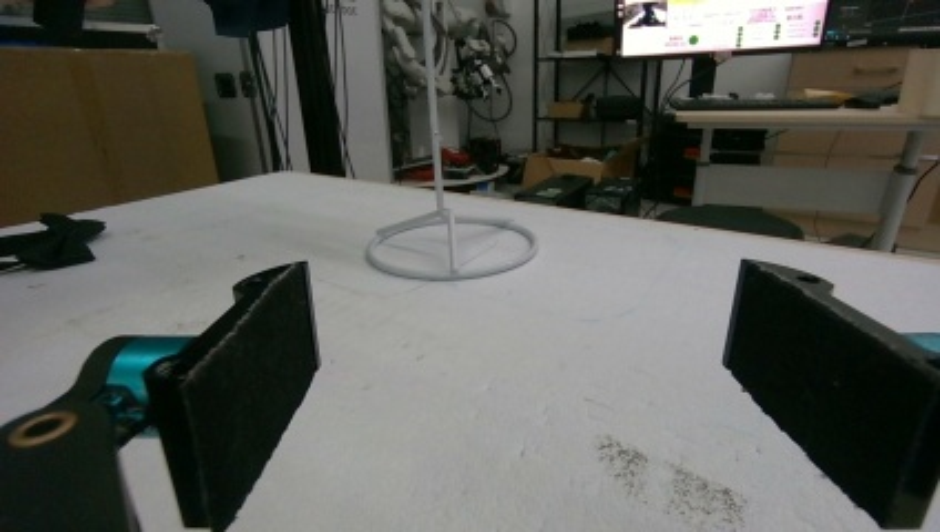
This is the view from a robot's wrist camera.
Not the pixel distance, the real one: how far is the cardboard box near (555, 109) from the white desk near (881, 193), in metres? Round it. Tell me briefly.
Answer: Just about 2.00 meters.
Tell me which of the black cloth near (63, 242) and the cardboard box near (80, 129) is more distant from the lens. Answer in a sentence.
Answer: I think the cardboard box.
